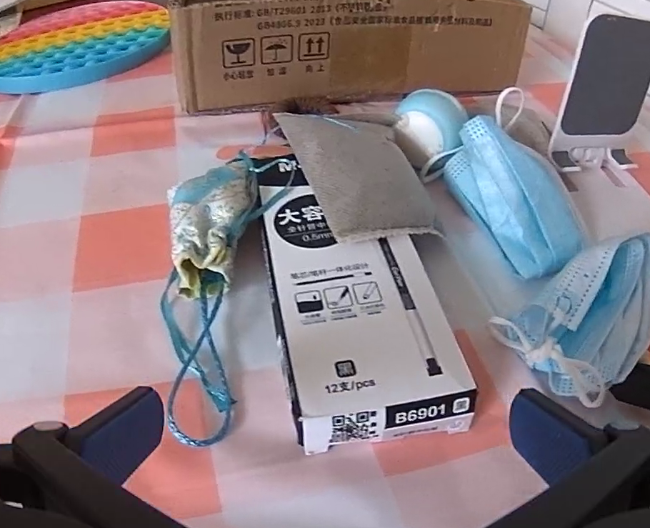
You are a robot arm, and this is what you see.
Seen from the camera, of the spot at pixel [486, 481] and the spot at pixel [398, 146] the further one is the spot at pixel [398, 146].
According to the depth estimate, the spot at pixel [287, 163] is 269 mm from the camera.
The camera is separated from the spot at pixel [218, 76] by 322 mm.
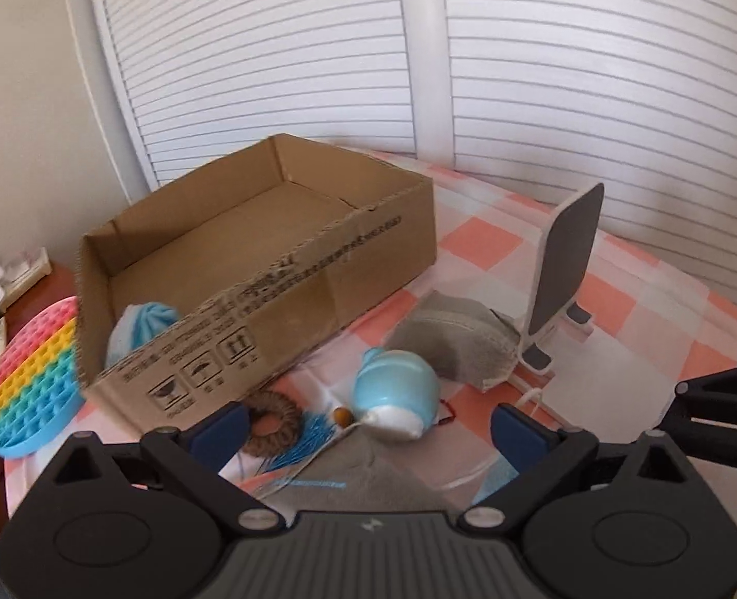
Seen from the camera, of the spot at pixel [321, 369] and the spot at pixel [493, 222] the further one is the spot at pixel [493, 222].
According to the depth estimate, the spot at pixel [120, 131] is 742 mm from the camera.
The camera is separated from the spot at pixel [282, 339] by 231 mm.
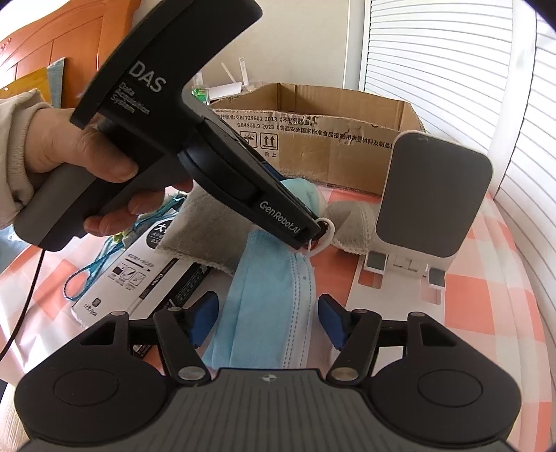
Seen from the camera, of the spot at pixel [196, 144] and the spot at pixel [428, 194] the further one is the spot at pixel [428, 194].
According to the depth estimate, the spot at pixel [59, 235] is 119 mm from the camera.
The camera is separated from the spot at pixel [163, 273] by 168 mm.
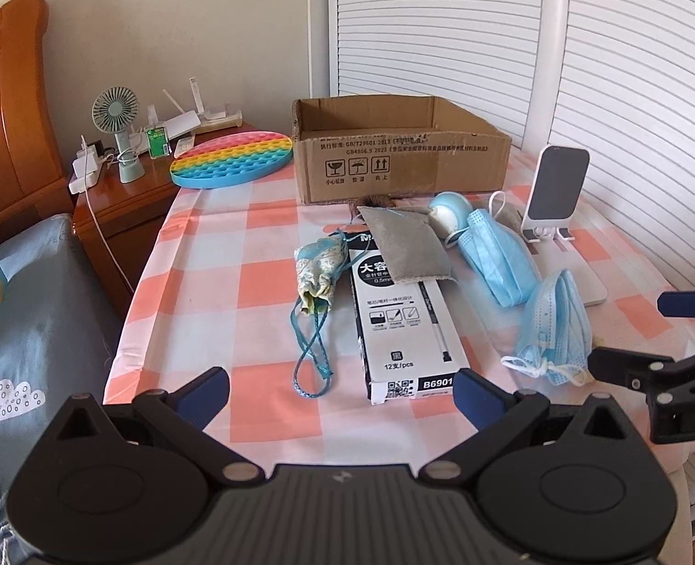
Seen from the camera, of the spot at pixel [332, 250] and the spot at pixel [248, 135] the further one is the spot at pixel [248, 135].
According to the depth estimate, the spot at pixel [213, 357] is 227 mm from the camera.
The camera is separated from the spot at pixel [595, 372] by 142 mm.
